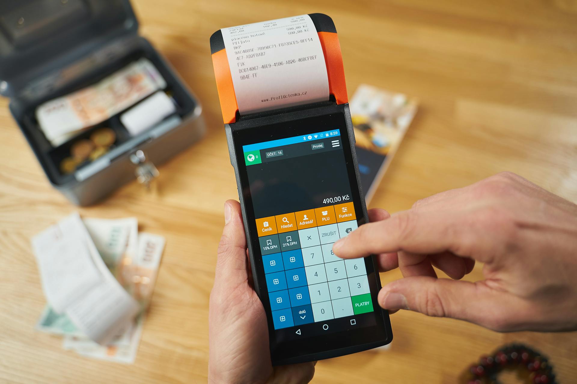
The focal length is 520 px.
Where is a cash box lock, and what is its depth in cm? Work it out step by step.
Pixel: (144, 169)
Endpoints: (135, 151), (149, 187)
Apparent span = √((149 - 135)² + (187 - 151)²) = 39 px
Real span ≈ 3.2 cm
Distance from the camera = focal length · real span / apparent span = 520 · 3.2 / 39 = 42.7 cm
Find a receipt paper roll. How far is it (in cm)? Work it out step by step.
Pixel: (276, 64)
Endpoints: (227, 56), (326, 73)
Apparent span = √((326 - 227)² + (73 - 56)²) = 100 px
Real span ≈ 5.9 cm
Distance from the camera = focal length · real span / apparent span = 520 · 5.9 / 100 = 30.7 cm
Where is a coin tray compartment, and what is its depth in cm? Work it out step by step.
Pixel: (114, 121)
Endpoints: (34, 149), (172, 71)
Apparent span = √((172 - 34)² + (149 - 71)²) = 159 px
Real span ≈ 14.1 cm
Distance from the camera = focal length · real span / apparent span = 520 · 14.1 / 159 = 46.1 cm
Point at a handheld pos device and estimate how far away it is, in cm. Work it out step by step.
Pixel: (299, 186)
Endpoints: (267, 22), (328, 355)
Apparent span = √((328 - 267)² + (355 - 22)²) = 339 px
Real span ≈ 20.9 cm
Distance from the camera = focal length · real span / apparent span = 520 · 20.9 / 339 = 32.1 cm
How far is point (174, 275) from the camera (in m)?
0.416
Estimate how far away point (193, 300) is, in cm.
40.8
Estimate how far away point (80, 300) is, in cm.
39.3
